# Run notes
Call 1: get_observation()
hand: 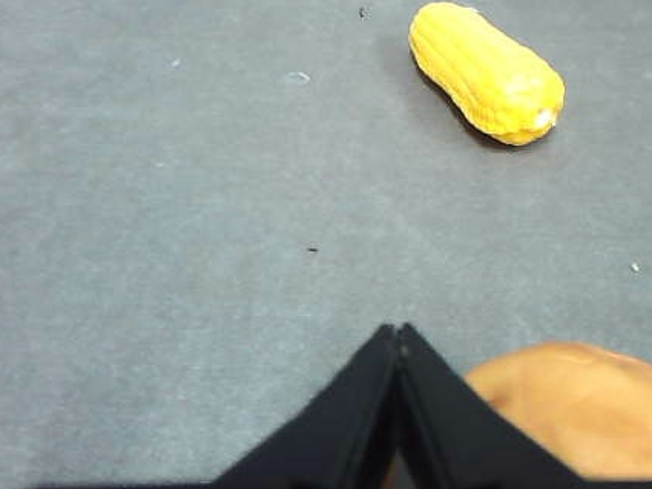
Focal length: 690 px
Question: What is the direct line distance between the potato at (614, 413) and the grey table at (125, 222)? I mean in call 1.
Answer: Approximately 229 millimeters

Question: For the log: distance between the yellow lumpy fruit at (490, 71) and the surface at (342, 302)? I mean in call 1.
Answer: Approximately 144 millimeters

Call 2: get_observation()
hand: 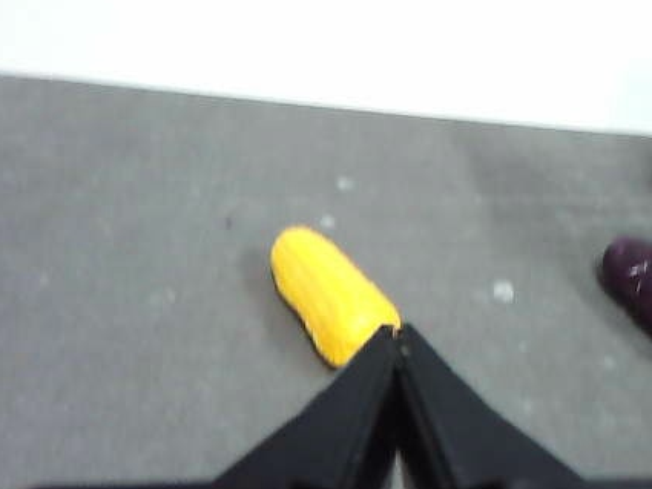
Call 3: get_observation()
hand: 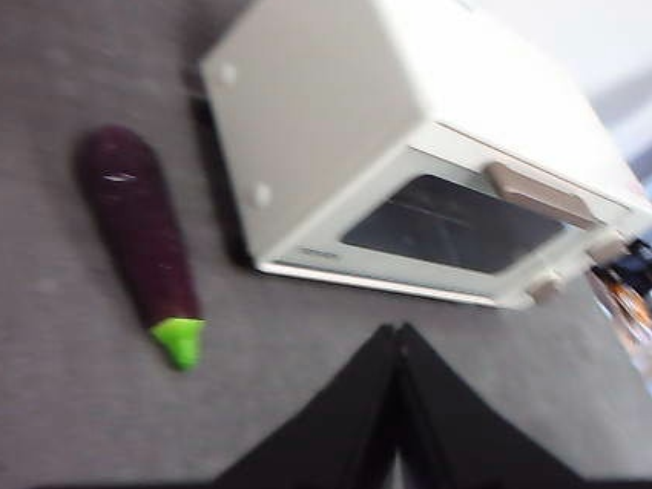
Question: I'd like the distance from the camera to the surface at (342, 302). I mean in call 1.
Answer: Approximately 270 millimeters

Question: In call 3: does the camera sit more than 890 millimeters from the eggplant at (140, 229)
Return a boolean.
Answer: False

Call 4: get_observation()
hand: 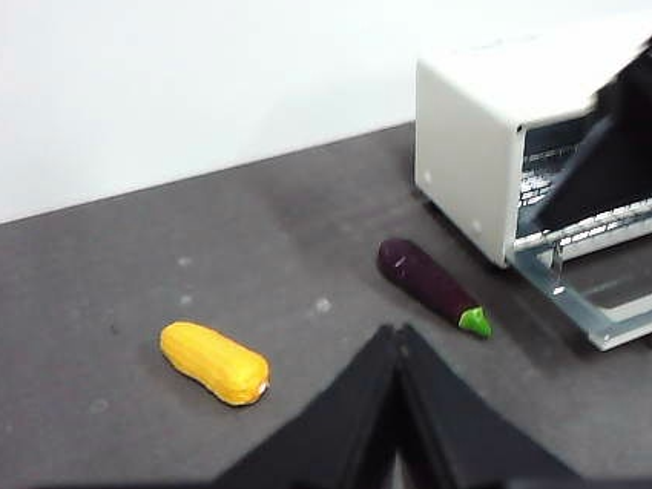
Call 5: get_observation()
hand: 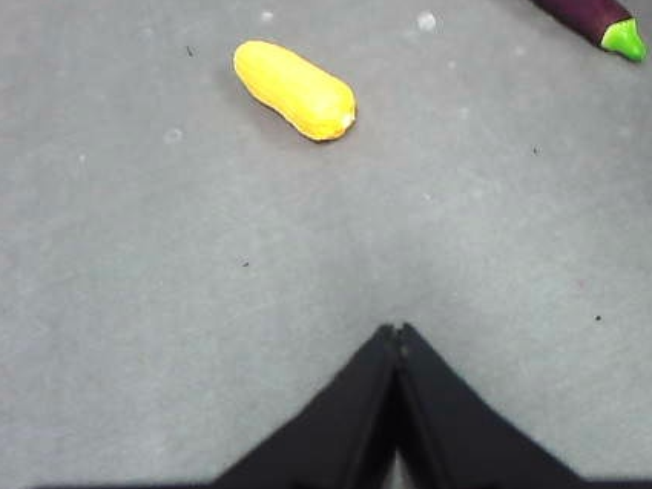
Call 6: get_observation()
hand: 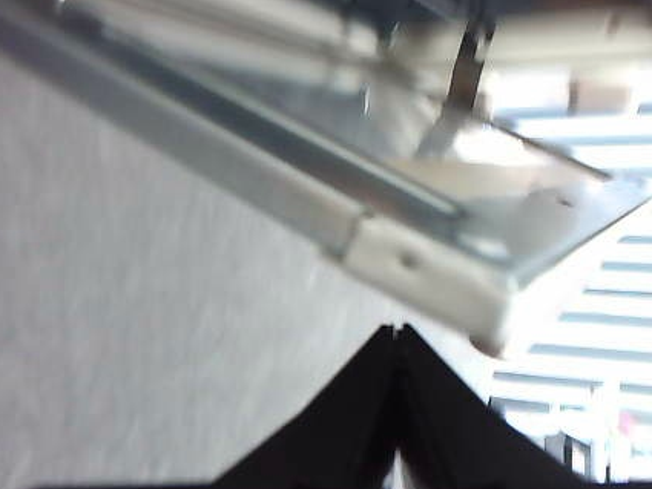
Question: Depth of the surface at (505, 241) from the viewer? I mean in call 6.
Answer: Approximately 138 millimeters

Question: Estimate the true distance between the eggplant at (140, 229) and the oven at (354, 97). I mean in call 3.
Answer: Approximately 154 millimeters

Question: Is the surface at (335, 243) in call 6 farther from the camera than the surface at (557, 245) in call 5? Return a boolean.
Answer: False

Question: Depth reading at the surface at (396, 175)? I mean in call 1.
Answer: Approximately 329 millimeters

